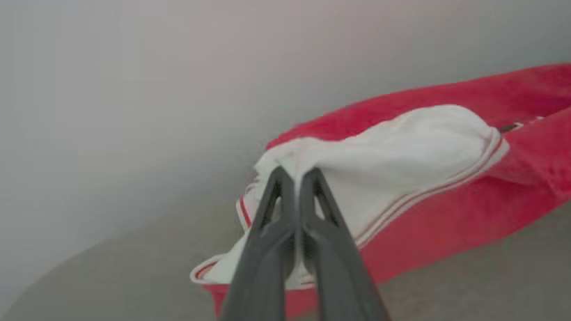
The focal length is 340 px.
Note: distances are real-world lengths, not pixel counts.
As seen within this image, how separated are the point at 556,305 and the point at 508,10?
12.10 inches

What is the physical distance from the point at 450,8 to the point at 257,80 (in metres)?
0.227

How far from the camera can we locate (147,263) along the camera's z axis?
0.328 m

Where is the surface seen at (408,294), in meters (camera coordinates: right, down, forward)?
(0.085, 0.093, 0.244)

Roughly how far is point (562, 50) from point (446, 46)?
0.177 meters

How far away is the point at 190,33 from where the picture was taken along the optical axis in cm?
33.3

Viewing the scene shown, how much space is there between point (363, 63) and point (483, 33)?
0.147 meters

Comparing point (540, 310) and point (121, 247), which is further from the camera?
point (121, 247)

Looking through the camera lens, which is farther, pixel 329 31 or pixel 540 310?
pixel 329 31

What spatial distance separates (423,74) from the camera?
410 mm

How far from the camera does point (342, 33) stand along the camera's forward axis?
35.1 cm

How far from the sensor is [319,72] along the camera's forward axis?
0.386 meters

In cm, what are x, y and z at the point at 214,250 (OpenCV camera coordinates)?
(-6.2, 7.8, 31.3)

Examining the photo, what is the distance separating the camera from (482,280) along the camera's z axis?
235 mm

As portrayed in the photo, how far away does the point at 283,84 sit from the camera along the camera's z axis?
0.396 metres

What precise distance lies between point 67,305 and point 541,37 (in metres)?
0.594

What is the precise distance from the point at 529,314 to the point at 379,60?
0.277 m

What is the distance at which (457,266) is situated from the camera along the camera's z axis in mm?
245

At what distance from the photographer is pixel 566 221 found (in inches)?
9.48

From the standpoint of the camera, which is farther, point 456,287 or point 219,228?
point 219,228

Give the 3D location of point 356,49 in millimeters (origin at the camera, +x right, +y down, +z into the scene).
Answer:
(79, -124, 368)
